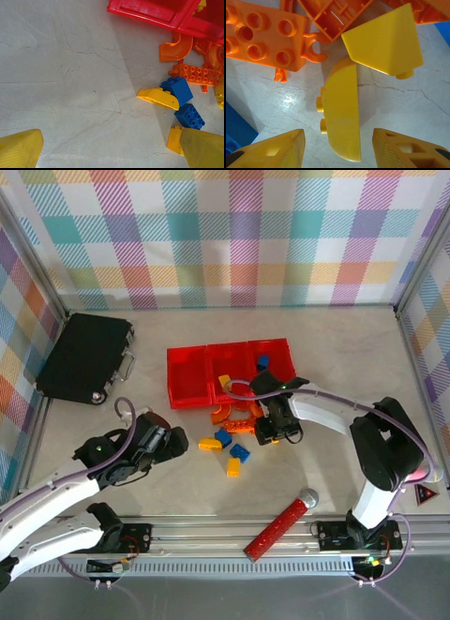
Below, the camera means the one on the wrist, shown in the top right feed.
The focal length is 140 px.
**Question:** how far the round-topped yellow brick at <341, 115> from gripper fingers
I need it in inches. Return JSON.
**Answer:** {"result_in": 0.9}

